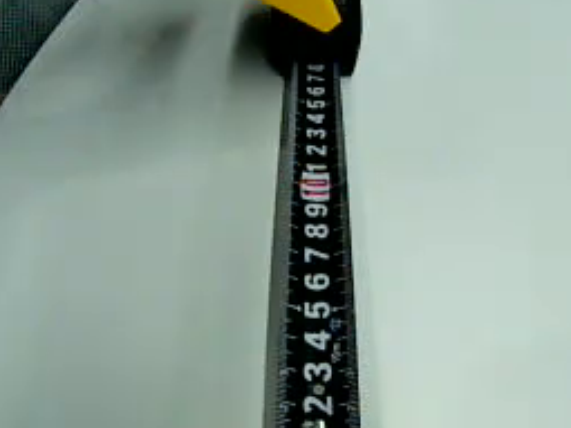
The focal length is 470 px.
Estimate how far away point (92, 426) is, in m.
0.131
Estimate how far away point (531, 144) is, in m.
0.209
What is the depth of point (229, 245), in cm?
17.4
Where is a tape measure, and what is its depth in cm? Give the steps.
Position in the image: (312, 285)
Edges: (274, 274), (352, 274)
Apparent size = 352 - 274 = 78 px
True size ≈ 2.5 cm
Distance = focal length × true size / apparent size = 470 × 2.5 / 78 = 15.1 cm
